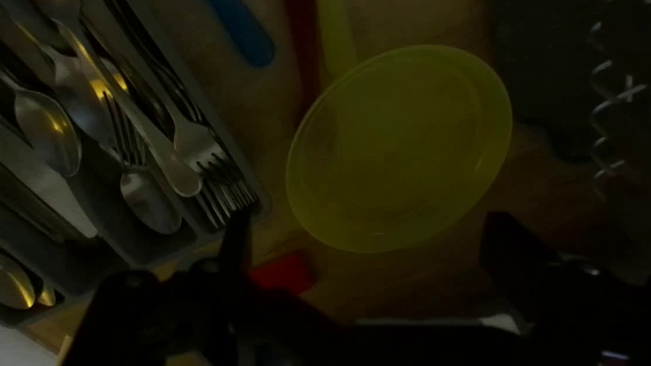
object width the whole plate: 18.5 centimetres
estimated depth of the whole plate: 35.6 centimetres
